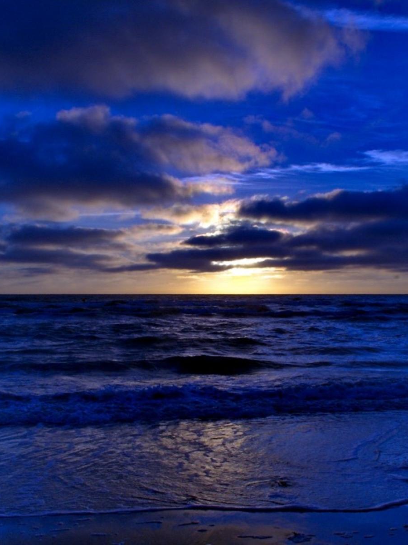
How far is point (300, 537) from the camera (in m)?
4.07
